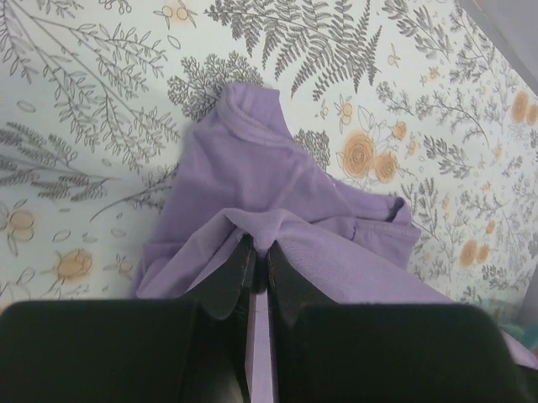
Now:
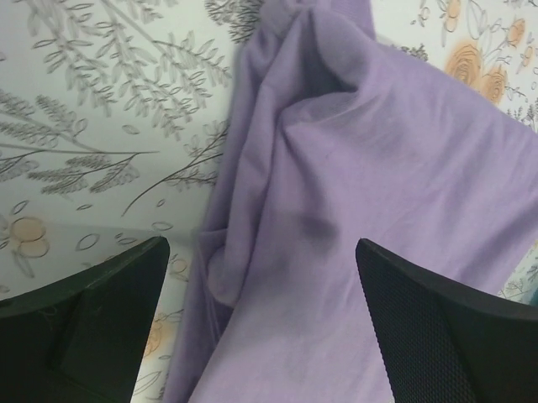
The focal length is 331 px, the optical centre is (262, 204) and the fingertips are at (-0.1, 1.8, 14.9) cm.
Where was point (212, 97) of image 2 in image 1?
[165, 148]
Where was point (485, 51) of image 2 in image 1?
[376, 140]
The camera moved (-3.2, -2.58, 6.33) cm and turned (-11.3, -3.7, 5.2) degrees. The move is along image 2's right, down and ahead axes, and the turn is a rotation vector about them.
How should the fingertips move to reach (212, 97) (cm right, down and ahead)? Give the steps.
Same point in image 1: (165, 148)
Lens distortion: small
With the camera's turn undone = (165, 148) rotated by (11.3, 3.7, -5.2) degrees = (176, 88)
Parallax in x = 176 − 212 = -36 px
Pixels from centre = 176 − 262 = -86 px
Depth = (focal length × move right − pixels from centre × move ahead) / parallax = (331 × (-3.2) − (-86) × 6.33) / (-36) = (-1059.2 − (-544.38)) / (-36) = -514.82 / (-36) = 14.3 cm
Right of the camera = (x − centre x) × depth / focal length = (212 − 262) × 14.3 / 331 = -2.2 cm
Down from the camera = (y − centre y) × depth / focal length = (97 − 204) × 14.3 / 331 = -4.6 cm
Offset = (right, down, depth) − fingertips = (-2.2, -4.6, 14.3) − (-0.1, 1.8, 14.9) = (-2.1, -6.4, -0.6) cm
If I closed now, would that point be between the fingertips? no
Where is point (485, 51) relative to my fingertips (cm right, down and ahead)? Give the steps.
Same point in image 1: (376, 140)
Lens distortion: small
With the camera's turn undone = (376, 140) rotated by (11.3, 3.7, -5.2) degrees = (399, 54)
Parallax in x = 399 − 485 = -86 px
Pixels from centre = 399 − 262 = 137 px
Depth = (focal length × move right − pixels from centre × move ahead) / parallax = (331 × (-3.2) − 137 × 6.33) / (-86) = (-1059.2 − 867.21) / (-86) = -1926.41 / (-86) = 22.4 cm
Right of the camera ≈ 15.4 cm
Down from the camera ≈ -10.5 cm
Offset = (right, down, depth) − fingertips = (15.4, -10.5, 22.4) − (-0.1, 1.8, 14.9) = (15.5, -12.3, 7.5) cm
If I closed now, would that point be between the fingertips? no
